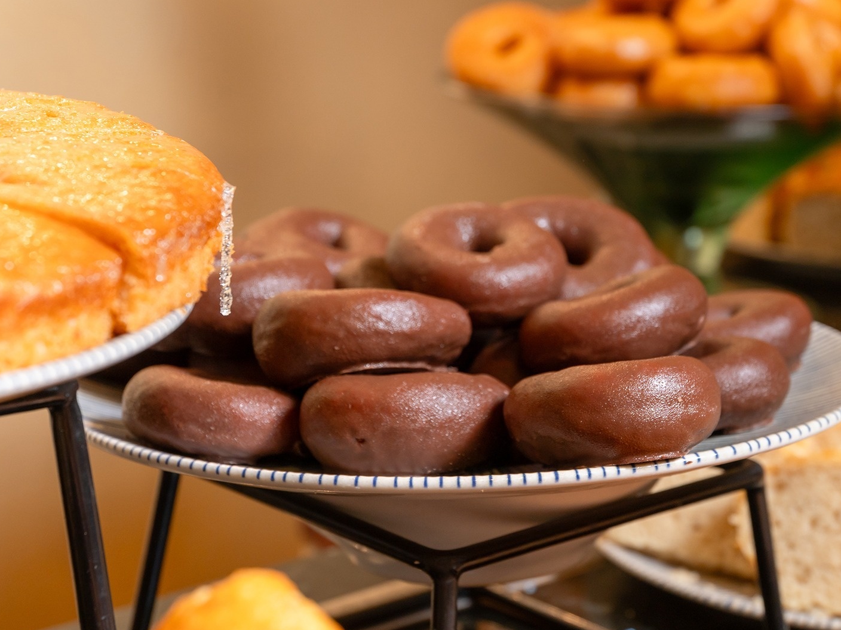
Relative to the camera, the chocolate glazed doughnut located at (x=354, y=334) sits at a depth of 26.7 in.
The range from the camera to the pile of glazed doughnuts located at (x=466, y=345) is 29.0 in.
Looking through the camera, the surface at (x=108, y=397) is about 30.5 in away.
